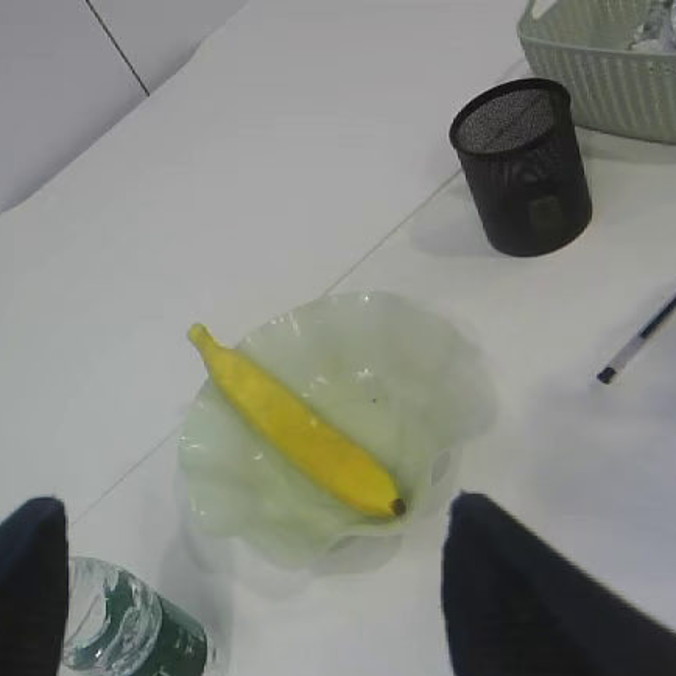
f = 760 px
> Teleop here, how wide is the banana so I can set the jaws?
(1) 23mm
(2) 41mm
(3) 14mm
2
> Report the point-to-point distance between the banana at (293, 422) and the black pen holder at (522, 164).
(1) 365mm
(2) 243mm
2
> The pale green plate at (424, 366) to the basket at (644, 80), how far?
(1) 267mm
(2) 563mm
(3) 127mm
1
